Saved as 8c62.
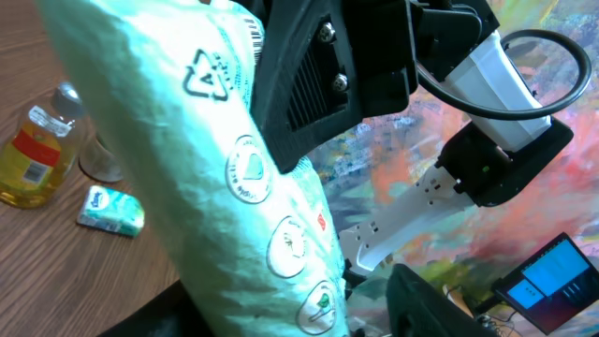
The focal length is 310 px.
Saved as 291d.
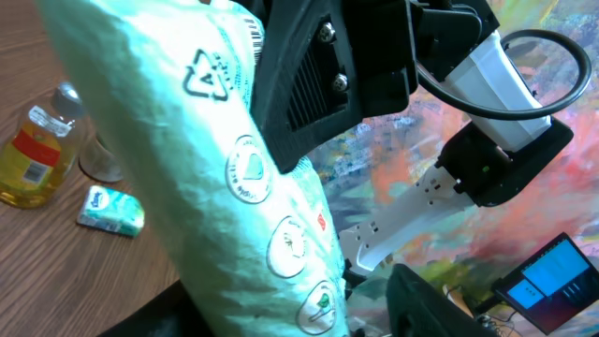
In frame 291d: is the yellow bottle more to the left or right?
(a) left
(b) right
(a)
